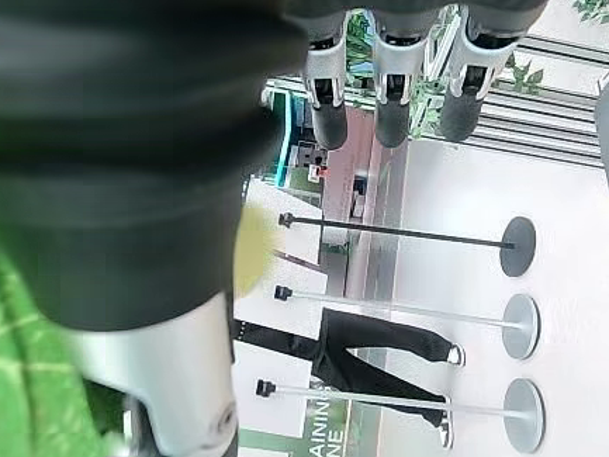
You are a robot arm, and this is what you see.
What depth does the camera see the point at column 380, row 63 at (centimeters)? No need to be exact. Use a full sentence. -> Relative to the camera, the point at column 380, row 63 sits at a depth of 16 cm.
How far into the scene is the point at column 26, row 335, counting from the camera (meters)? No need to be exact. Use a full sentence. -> From the lens, the point at column 26, row 335 is about 0.09 m away.
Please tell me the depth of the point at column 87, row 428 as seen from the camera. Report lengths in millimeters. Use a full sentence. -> The distance from the camera to the point at column 87, row 428 is 95 mm.
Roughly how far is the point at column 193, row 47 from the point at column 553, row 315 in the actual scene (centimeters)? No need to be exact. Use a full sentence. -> From the point at column 193, row 47 to the point at column 553, row 315 it is 198 cm.
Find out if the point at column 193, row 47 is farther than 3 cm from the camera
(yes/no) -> Yes
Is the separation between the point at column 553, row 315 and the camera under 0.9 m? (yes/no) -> No
